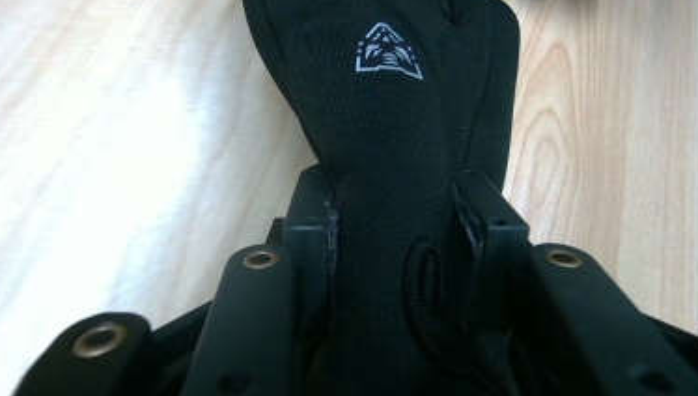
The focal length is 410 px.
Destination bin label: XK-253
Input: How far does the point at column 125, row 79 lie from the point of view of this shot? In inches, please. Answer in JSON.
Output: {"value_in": 5.6}
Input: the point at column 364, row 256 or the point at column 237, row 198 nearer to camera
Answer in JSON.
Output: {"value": "point at column 364, row 256"}
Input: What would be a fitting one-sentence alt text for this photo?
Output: A dark gripper holds a black fabric item with a small pale logo above a light wood-grain surface.
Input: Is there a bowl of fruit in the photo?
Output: No, there isn't.
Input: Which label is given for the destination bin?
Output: The destination bin's label is XK-253.
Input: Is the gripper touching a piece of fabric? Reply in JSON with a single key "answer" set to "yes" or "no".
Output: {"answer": "yes"}
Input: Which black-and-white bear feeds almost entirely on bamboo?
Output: The giant panda feeds almost entirely on bamboo.
